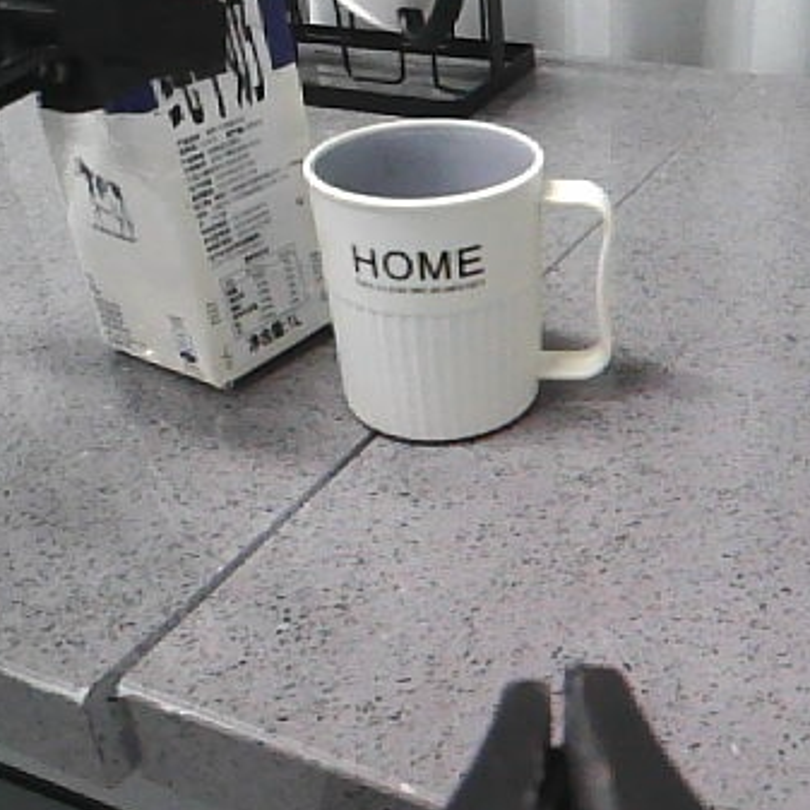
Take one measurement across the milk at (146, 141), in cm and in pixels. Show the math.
Actual span ≈ 9.3 cm
Edge pixels: (52, 151), (305, 126)
Apparent span = sqrt((305 - 52)^2 + (151 - 126)^2) = 254 px
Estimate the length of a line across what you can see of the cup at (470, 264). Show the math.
Actual span ≈ 11.7 cm
Edge pixels: (444, 121), (500, 428)
Apparent span = sqrt((500 - 444)^2 + (428 - 121)^2) = 312 px
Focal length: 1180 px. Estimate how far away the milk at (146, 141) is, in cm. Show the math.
Depth = focal length * actual span / apparent span = 1180 * 9.3 / 254 = 43.2 cm
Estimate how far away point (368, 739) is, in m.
0.321
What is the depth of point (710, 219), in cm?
60.6
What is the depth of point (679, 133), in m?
0.712
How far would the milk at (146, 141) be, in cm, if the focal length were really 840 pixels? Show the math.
Depth = focal length * actual span / apparent span = 840 * 9.3 / 254 = 30.8 cm
